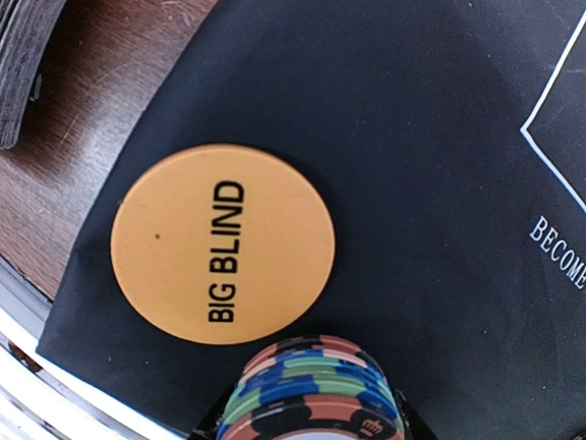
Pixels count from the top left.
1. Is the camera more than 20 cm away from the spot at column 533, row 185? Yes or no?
no
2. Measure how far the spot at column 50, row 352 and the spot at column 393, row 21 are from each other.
12.0 cm
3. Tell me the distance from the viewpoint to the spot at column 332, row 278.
8.0 cm
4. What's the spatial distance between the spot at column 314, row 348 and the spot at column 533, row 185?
7.2 cm
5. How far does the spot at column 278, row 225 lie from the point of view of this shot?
7.1 cm
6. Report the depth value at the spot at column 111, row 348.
7.7 cm
